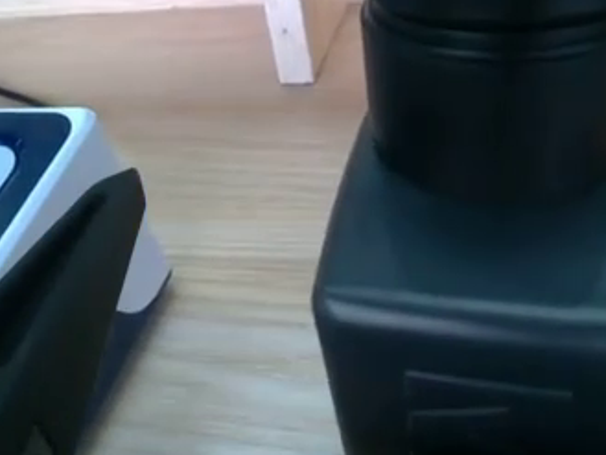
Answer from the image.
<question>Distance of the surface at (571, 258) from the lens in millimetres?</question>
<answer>around 59 mm</answer>
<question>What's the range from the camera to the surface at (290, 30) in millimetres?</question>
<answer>around 282 mm</answer>
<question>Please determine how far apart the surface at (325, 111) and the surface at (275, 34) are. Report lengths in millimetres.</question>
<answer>around 44 mm</answer>
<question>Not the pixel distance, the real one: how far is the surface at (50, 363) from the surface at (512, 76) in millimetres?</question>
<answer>around 68 mm</answer>
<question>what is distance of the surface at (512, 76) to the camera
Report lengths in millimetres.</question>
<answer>around 55 mm</answer>
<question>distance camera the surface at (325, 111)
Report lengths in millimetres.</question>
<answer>around 283 mm</answer>
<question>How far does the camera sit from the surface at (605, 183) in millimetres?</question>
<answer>around 65 mm</answer>
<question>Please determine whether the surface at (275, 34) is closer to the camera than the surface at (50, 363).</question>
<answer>nope</answer>
